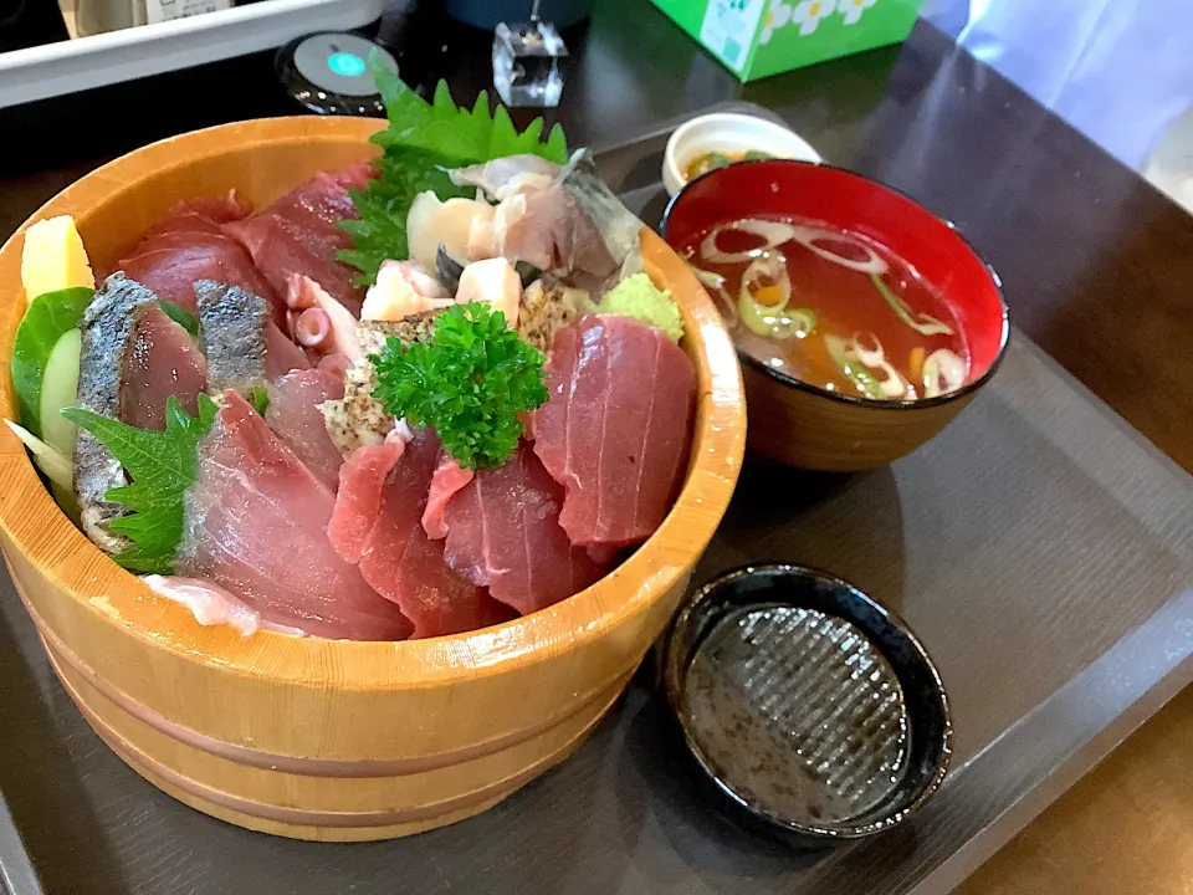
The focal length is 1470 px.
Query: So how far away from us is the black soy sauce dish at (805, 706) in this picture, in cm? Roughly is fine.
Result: approx. 43 cm
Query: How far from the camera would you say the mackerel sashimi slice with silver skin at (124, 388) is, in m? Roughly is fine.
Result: approx. 0.38 m
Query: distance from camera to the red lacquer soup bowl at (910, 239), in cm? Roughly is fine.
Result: approx. 51 cm
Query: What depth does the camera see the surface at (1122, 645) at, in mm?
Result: approx. 473 mm
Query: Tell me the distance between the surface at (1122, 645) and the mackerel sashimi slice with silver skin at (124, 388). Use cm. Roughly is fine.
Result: approx. 32 cm
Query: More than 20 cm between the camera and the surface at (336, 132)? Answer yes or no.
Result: yes
